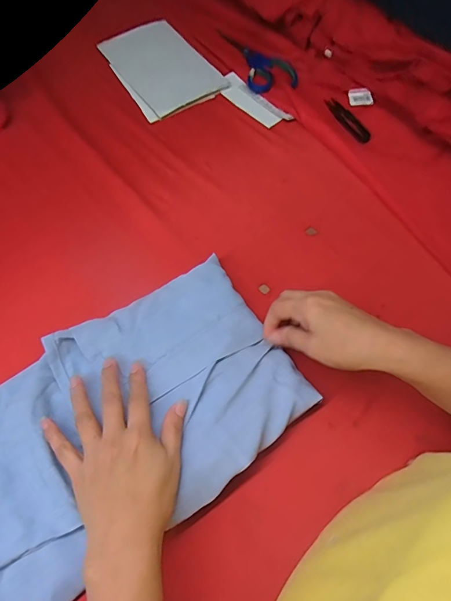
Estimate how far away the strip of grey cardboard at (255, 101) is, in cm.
58.8
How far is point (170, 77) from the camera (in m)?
0.620
